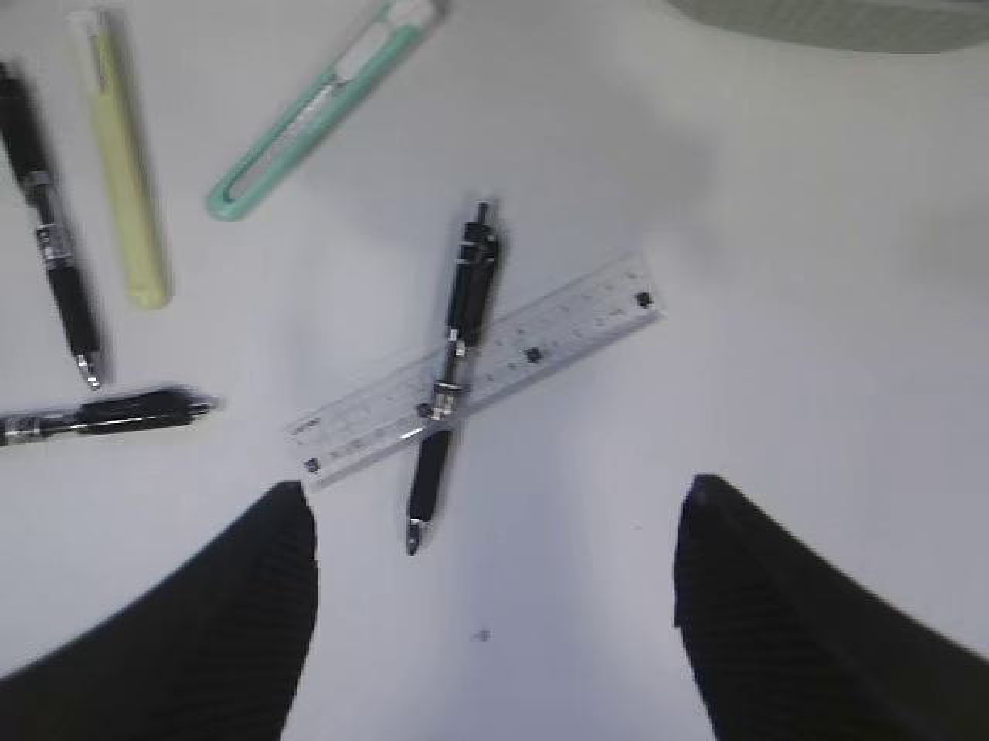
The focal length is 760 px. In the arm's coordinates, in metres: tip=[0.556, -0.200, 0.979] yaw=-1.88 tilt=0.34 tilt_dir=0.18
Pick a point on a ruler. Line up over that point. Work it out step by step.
Ruler: at (612, 301)
Going straight down, the gripper lands at: (557, 346)
Error right in the image ≈ 0.021 m
Error up in the image ≈ 0.018 m
Image right, in the arm's axes = (cos(yaw), sin(yaw)) = (cos(-1.88), sin(-1.88)) = (-0.304, -0.953)
Image up, in the arm's axes = (-sin(yaw), cos(yaw)) = (0.953, -0.304)
Move = error right · image right + error up · image up = 0.021 · (-0.304, -0.953) + 0.018 · (0.953, -0.304) = (0.011, -0.025) m
New position = tip + move = (0.556, -0.200) + (0.011, -0.025) = (0.567, -0.225) m
Length of the move = √(0.011² + (-0.025)²) = 0.027 m
Lined up before moving (within 0.02 m)? 0.027 ≥ 0.02, so no
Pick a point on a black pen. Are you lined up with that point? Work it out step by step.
Black pen: at (479, 247)
Going straight down, the gripper lands at: (557, 346)
Error right in the image ≈ -0.031 m
Error up in the image ≈ 0.039 m
Image right, in the arm's axes = (cos(yaw), sin(yaw)) = (cos(-1.88), sin(-1.88)) = (-0.304, -0.953)
Image up, in the arm's axes = (-sin(yaw), cos(yaw)) = (0.953, -0.304)
Move = error right · image right + error up · image up = -0.031 · (-0.304, -0.953) + 0.039 · (0.953, -0.304) = (0.047, 0.018) m
New position = tip + move = (0.556, -0.200) + (0.047, 0.018) = (0.603, -0.182) m
Length of the move = √(0.047² + 0.018²) = 0.050 m
Lined up (within 0.02 m)? 0.050 ≥ 0.02, so no
